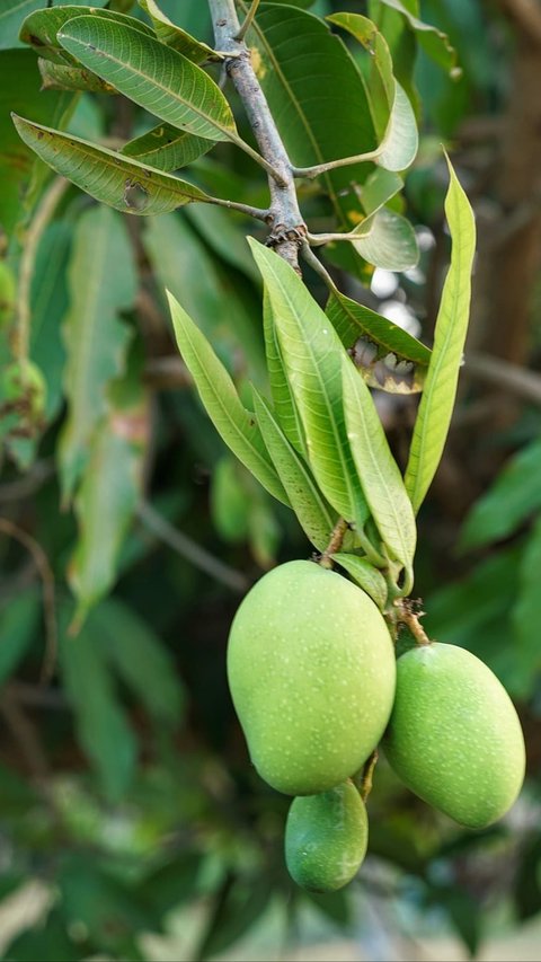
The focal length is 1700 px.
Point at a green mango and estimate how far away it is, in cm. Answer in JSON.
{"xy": [309, 676], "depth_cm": 71.2}
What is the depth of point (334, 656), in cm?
70.9
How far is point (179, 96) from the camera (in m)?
0.80
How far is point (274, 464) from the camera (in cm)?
76.1
